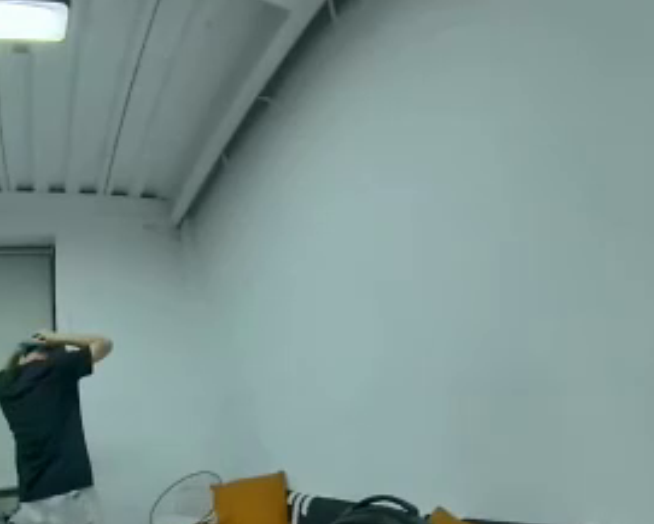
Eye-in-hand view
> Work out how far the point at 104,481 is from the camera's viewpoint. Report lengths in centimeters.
It's roughly 170.4 cm from the lens.
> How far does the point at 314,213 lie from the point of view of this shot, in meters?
1.701 m, roughly.
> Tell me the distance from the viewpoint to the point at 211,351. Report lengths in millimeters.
Estimated at 2343 mm.
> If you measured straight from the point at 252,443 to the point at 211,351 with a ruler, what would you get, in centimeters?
Close to 75.9 cm.
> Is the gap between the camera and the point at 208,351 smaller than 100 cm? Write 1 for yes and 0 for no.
0
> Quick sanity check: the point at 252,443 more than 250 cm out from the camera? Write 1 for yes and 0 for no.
0
